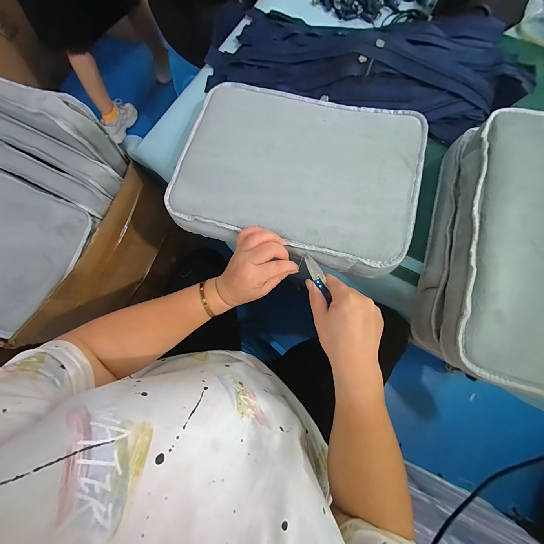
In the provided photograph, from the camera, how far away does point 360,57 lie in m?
0.388

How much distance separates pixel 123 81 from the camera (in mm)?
1219

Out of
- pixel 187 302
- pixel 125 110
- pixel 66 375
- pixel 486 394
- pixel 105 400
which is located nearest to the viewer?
pixel 105 400

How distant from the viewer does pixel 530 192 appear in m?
0.299

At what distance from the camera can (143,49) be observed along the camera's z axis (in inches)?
46.84

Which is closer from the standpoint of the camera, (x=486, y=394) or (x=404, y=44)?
(x=404, y=44)

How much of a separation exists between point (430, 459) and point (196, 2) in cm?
178.8

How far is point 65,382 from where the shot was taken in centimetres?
23.9

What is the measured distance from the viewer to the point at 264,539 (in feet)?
0.614

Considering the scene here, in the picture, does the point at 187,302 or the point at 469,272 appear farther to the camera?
the point at 187,302

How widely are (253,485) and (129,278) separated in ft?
1.692

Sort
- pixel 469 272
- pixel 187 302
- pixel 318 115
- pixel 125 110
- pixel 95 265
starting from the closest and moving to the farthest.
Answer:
pixel 469 272
pixel 187 302
pixel 318 115
pixel 95 265
pixel 125 110

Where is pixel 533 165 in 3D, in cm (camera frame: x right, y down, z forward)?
(33.3, -13.5, 30.8)

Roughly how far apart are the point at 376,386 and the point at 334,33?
60.9 cm

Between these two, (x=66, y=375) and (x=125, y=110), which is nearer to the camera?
(x=66, y=375)

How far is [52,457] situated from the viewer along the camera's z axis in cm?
15.6

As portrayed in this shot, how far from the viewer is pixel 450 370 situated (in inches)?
38.93

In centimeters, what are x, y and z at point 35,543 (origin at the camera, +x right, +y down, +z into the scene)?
(-12.8, 14.7, 13.1)

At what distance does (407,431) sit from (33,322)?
49.69 inches

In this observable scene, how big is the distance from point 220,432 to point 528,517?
142.7 centimetres

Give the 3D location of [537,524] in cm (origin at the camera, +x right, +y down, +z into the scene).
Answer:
(96.1, 91.4, 87.5)

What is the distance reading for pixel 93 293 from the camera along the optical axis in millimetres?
495

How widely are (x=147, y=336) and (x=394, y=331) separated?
0.443 meters
